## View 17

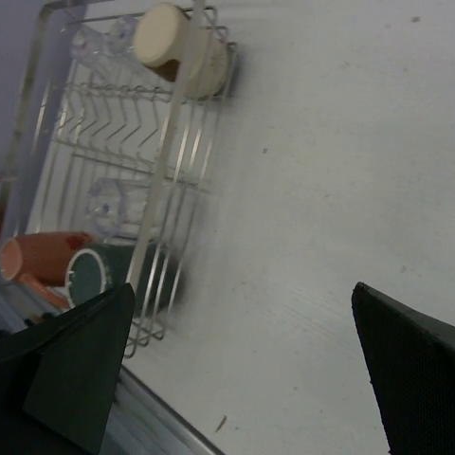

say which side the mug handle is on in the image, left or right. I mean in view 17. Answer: Left.
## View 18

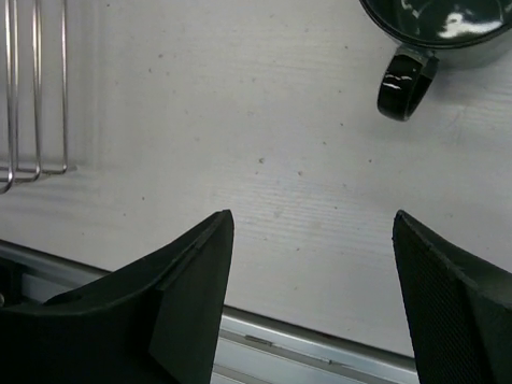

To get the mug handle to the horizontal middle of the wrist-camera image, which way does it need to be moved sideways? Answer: Left.
